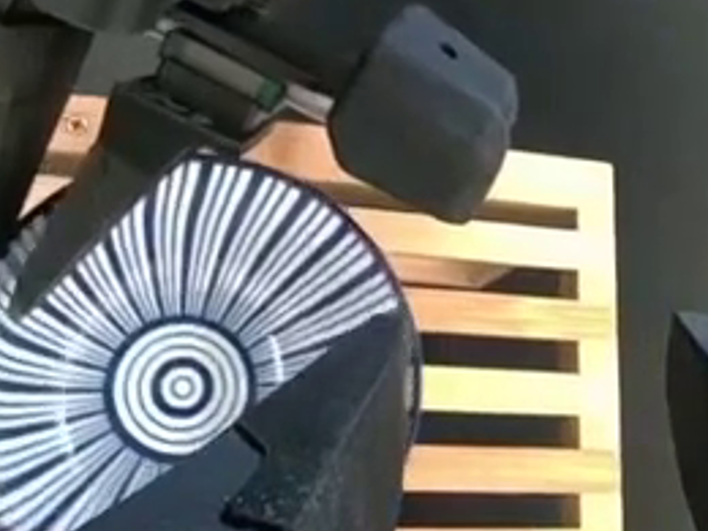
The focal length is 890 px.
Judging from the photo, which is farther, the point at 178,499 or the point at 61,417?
the point at 61,417

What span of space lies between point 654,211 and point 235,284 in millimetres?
335

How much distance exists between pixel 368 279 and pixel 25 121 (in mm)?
109

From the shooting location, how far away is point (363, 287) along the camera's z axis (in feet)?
0.928

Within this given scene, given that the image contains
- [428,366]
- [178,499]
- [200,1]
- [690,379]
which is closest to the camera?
[178,499]

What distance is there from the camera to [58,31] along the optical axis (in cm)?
21.2

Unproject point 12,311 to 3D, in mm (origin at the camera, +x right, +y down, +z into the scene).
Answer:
(-92, 12, 259)

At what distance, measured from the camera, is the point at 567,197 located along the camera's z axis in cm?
33.8

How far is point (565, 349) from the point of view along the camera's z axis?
33.0 centimetres

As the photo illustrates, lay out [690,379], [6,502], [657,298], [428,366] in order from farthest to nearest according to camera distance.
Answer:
[657,298] → [428,366] → [6,502] → [690,379]

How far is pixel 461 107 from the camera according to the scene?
0.203 metres

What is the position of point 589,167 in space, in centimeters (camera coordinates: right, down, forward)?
(9.4, -3.9, 34.3)

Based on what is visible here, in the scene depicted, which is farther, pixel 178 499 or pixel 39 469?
pixel 39 469

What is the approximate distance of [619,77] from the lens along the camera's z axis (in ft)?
1.787

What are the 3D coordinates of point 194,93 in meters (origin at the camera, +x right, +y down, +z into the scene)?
(-0.038, -0.042, 0.220)

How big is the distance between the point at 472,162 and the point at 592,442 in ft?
0.509

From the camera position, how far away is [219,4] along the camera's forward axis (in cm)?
20.8

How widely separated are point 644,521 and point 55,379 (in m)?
0.347

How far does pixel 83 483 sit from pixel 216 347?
0.053 m

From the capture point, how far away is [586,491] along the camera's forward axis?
31.5cm

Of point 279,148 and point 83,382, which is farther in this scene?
point 279,148

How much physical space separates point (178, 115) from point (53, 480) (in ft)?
0.370

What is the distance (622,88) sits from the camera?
0.544 m
